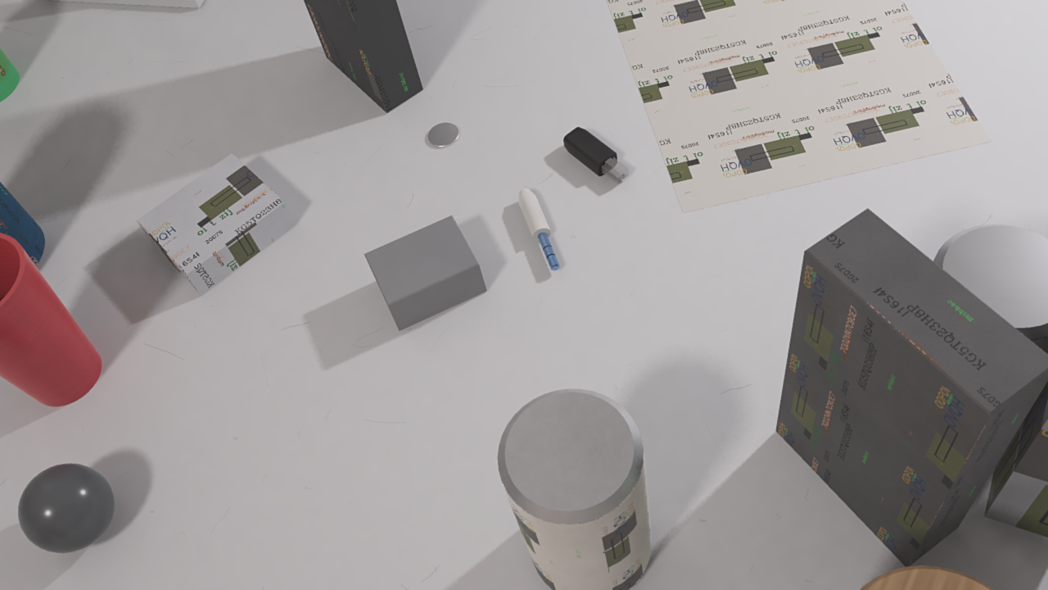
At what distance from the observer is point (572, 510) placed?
1.396ft

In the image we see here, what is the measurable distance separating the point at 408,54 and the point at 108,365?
30.2 centimetres

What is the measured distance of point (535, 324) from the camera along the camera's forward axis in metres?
0.627

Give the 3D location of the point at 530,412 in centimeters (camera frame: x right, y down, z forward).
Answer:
(0.3, 5.4, 45.5)

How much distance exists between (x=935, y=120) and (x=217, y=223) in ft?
1.625

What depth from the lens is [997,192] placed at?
0.635m

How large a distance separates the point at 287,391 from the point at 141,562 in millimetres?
130

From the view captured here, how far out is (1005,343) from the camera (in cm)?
38.4

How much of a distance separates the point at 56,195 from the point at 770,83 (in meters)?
0.540

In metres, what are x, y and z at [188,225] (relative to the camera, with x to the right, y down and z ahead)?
(-0.230, -0.048, 0.680)

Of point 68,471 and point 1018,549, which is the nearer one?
point 1018,549

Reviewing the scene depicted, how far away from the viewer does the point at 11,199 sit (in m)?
0.687

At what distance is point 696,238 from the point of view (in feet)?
2.123

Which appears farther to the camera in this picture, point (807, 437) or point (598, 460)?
point (807, 437)

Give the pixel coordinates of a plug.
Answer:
[594,154]

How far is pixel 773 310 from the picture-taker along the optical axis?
608mm

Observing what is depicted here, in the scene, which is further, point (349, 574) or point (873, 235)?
point (349, 574)

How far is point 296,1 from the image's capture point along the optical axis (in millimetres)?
843
